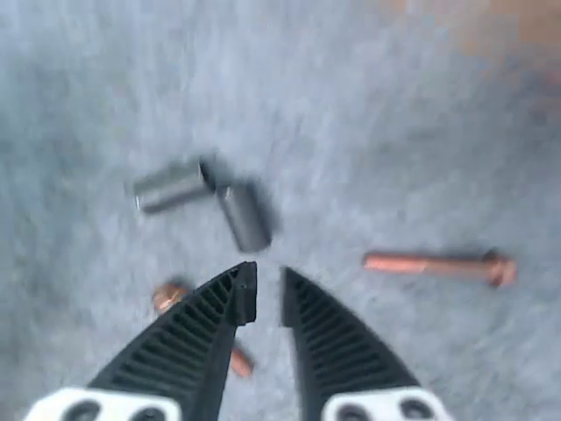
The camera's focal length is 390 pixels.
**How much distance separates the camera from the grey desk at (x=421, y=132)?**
19.1 centimeters

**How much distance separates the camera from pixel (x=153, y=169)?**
19.4 centimeters

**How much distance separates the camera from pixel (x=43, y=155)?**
19.2 centimeters

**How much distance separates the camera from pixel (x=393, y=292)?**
21.9 centimeters

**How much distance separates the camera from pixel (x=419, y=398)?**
7.7 centimeters

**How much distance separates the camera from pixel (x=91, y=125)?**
18.8 centimeters

